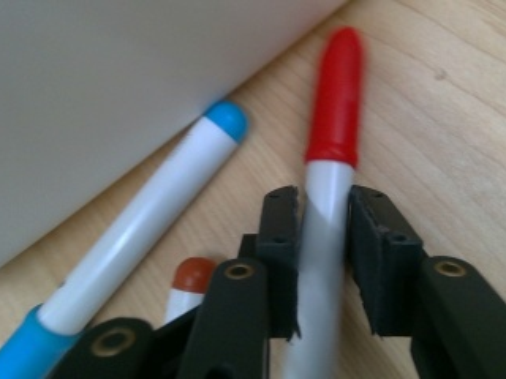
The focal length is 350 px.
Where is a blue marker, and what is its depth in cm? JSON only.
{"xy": [32, 351], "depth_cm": 10.3}
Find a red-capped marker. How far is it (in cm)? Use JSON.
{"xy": [332, 146], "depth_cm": 9.2}
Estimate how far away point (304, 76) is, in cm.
12.4
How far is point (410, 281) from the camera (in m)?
0.070
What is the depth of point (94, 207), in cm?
12.4
